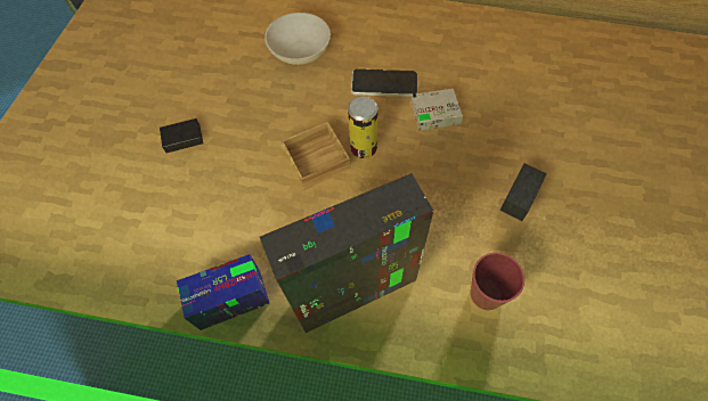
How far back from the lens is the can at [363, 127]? 0.859 meters
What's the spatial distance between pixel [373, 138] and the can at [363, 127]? 0.051 meters
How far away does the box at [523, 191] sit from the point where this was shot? 0.862 meters
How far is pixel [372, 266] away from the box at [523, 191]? 0.356 meters
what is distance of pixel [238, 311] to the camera 0.811 meters
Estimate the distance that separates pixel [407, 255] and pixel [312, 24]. 0.640 meters
